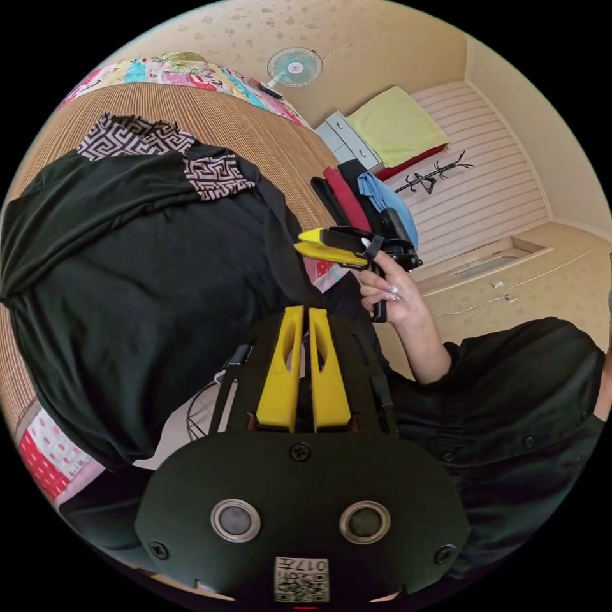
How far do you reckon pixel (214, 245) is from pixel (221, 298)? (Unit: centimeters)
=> Around 8.5 cm, point to point.
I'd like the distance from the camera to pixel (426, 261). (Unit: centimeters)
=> The depth is 228.9 cm.
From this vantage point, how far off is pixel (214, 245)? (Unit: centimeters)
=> Roughly 23.9 cm.
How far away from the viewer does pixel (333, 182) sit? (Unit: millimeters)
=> That's 585 mm.
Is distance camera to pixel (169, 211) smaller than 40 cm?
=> Yes
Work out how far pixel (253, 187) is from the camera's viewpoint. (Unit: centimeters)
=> Estimated at 31.7 cm.
